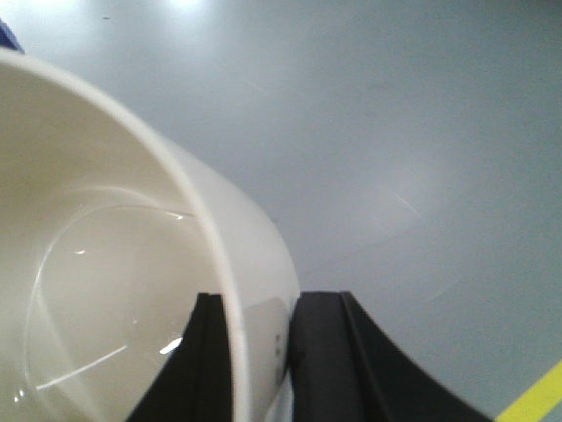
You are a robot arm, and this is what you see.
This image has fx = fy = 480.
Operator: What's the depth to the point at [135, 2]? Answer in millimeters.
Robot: 2241 millimeters, roughly.
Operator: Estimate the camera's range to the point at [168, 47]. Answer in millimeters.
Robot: Looks like 1975 millimeters.
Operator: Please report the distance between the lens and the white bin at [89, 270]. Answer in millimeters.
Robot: Maybe 173 millimeters.
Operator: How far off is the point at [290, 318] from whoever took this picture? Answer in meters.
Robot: Somewhere near 0.117 meters.
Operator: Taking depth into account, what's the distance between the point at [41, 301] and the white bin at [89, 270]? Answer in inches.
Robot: Just about 0.8 inches.
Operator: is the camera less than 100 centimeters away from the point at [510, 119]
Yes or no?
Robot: No
